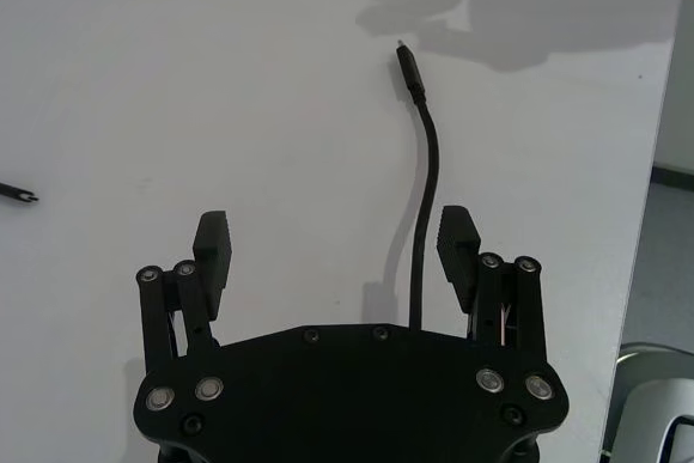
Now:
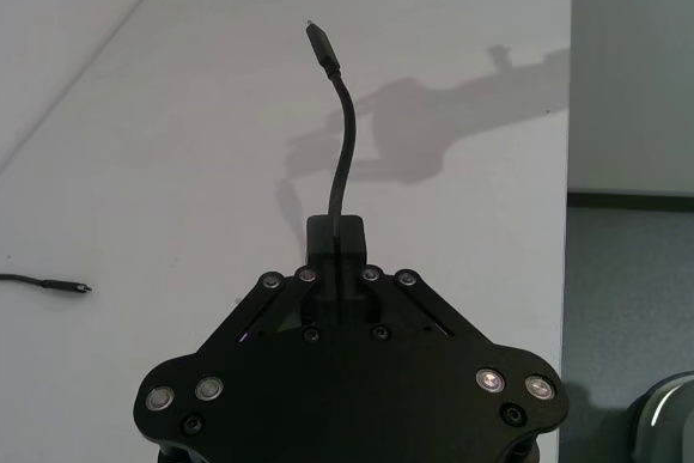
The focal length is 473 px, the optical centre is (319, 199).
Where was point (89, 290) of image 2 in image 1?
[34, 199]
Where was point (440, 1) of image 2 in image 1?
out of view
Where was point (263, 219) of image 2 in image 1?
[266, 143]
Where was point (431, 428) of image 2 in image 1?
on the gripper
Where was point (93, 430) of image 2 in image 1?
[24, 380]
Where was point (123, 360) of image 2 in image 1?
[70, 297]
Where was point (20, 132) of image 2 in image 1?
out of view
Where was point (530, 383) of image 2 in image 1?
on the gripper
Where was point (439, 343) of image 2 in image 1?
on the gripper
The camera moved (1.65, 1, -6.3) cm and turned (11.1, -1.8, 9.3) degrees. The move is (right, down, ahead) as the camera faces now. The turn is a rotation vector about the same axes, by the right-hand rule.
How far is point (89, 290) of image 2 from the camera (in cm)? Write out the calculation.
Match in image 1: (34, 199)
Lens distortion: small
Corrected for the turn = (34, 199) rotated by (-11.1, 1.8, -9.3) degrees = (57, 336)
Disparity in y = 336 - 290 = 46 px
Pixels from centre = 336 - 199 = 137 px
Depth = (focal length × move down - pixels from centre × move ahead) / disparity = (473 × 1 - 137 × (-6.3)) / 46 = (473 - (-863.1)) / 46 = 1336.1 / 46 = 29.0 cm
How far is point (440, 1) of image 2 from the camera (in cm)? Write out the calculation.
Match in image 1: out of view, so can't triangulate
Estimated depth ≈ 47.7 cm
